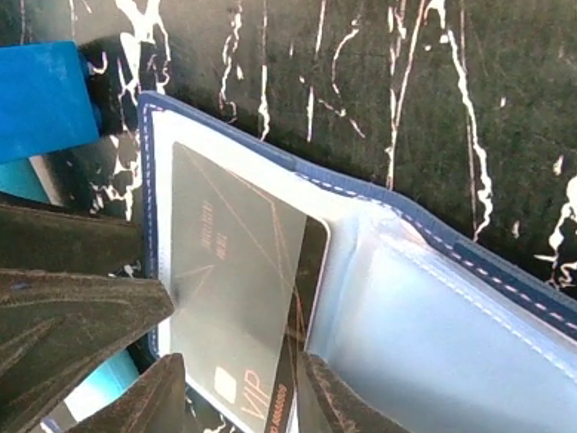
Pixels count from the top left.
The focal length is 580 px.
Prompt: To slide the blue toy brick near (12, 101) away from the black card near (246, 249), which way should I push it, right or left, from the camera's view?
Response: left

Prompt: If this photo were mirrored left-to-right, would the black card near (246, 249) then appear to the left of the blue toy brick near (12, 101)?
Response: yes

